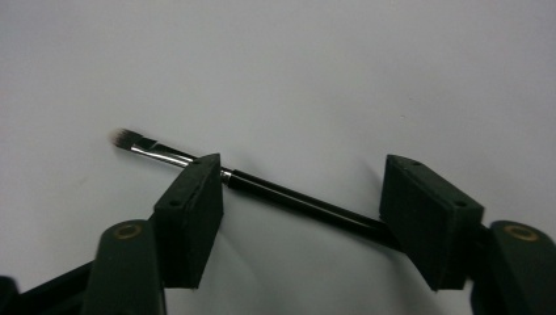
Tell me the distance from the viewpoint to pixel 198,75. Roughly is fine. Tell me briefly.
0.13 m or so.

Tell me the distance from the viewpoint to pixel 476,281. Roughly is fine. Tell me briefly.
0.06 m or so.

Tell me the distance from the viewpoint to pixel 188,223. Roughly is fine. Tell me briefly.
0.06 m or so.

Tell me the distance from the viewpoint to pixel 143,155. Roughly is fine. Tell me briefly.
0.12 m or so.

